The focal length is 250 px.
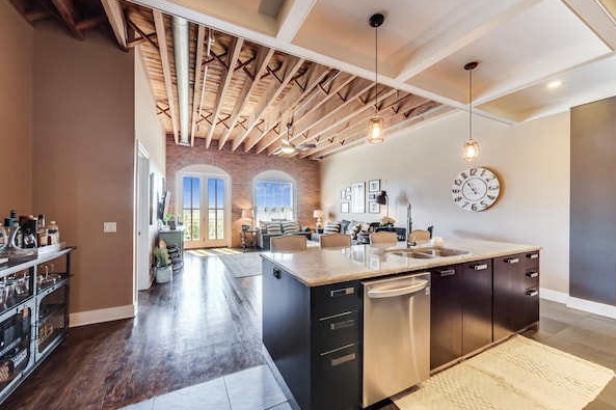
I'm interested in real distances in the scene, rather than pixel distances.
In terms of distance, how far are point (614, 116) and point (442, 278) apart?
11.0 ft

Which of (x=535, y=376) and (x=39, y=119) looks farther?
(x=39, y=119)

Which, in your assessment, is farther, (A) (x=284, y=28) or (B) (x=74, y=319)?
(B) (x=74, y=319)

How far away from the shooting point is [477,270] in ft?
7.10

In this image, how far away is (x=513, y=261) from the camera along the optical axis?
8.10 feet

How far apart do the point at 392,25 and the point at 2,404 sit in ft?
13.4

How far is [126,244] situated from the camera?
298 cm

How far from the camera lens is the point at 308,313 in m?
1.44

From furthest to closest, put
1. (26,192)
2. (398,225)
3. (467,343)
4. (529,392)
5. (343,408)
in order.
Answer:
(398,225), (26,192), (467,343), (529,392), (343,408)

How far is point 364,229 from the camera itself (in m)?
6.53

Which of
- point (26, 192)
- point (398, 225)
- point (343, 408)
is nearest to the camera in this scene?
point (343, 408)

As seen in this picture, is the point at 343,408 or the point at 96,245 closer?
the point at 343,408

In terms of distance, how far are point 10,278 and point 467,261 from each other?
3.72 metres

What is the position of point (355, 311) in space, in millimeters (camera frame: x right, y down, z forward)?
(296, 666, 1559)

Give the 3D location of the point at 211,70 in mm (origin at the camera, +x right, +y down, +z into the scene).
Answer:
(-1438, -2004, 3814)

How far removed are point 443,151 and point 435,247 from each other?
316 centimetres

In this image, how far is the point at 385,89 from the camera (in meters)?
3.93

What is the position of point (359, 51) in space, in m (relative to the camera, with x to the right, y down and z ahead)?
(0.53, -1.57, 2.63)

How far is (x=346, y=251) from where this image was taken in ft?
7.96

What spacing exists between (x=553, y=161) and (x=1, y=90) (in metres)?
6.36

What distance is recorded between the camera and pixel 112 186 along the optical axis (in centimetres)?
292

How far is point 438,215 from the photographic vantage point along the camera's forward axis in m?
5.17

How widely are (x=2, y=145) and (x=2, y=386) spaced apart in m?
1.93
